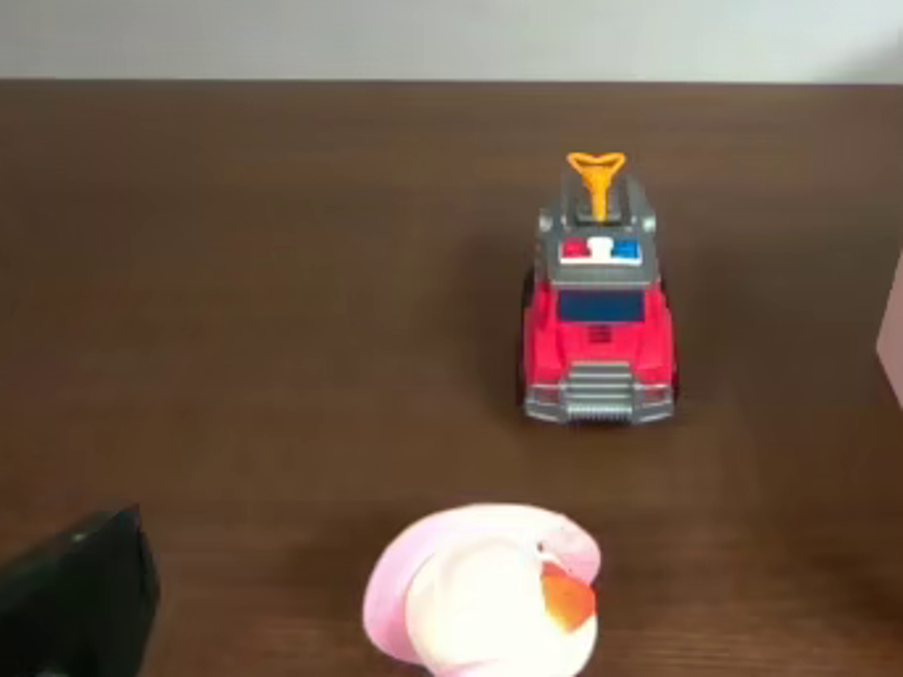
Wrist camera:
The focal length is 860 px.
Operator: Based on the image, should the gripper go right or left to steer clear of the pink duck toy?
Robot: right
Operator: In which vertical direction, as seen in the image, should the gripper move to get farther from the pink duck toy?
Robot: up
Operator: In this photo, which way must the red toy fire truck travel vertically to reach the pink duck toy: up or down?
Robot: down
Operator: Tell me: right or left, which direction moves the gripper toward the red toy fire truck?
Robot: right
